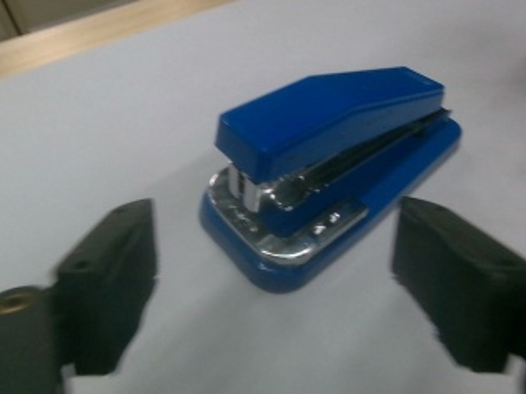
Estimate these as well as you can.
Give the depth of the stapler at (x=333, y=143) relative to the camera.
About 12.0 cm
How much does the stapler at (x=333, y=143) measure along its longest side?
About 11.6 cm
